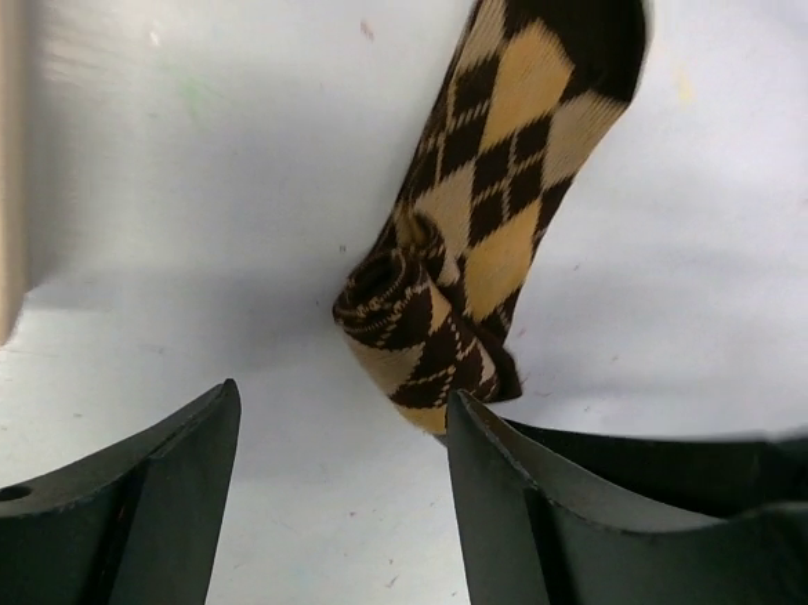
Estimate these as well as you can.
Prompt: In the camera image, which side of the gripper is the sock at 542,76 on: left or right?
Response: right

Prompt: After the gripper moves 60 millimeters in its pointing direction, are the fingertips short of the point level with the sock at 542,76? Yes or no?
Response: yes

